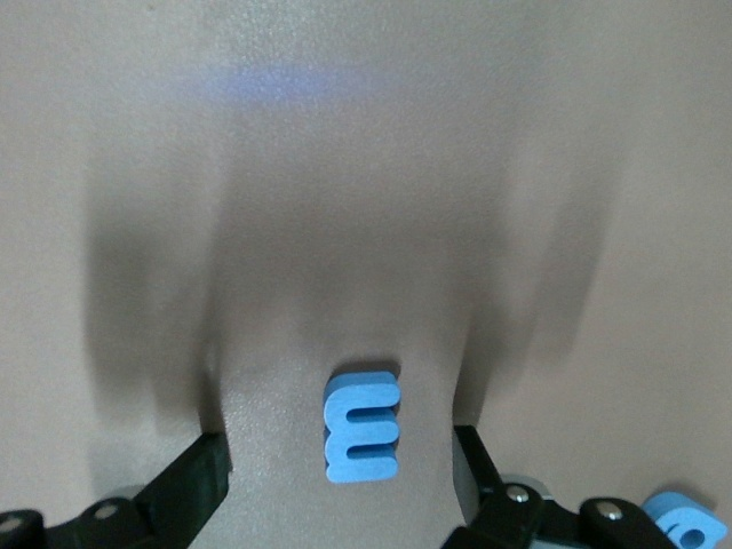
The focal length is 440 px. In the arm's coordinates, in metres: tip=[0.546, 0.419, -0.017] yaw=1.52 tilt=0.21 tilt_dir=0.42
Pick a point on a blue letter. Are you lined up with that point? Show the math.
Blue letter: at (363, 424)
Spot straight below the gripper: (339, 437)
Error right in the image: about 0.007 m
Error up in the image: about 0.020 m
Image right, in the arm's axes = (cos(yaw), sin(yaw)) = (cos(1.52), sin(1.52)) = (0.051, 0.999)
Image up, in the arm's axes = (-sin(yaw), cos(yaw)) = (-0.999, 0.051)
Move = error right * image right + error up * image up = 0.007 * (0.051, 0.999) + 0.020 * (-0.999, 0.051) = (-0.020, 0.008) m
New position = tip + move = (0.546, 0.419) + (-0.020, 0.008) = (0.526, 0.427) m
Length of the move = sqrt((-0.020)^2 + 0.008^2) = 0.022 m
Lined up (within 0.02 m)? 0.022 >= 0.02, so no
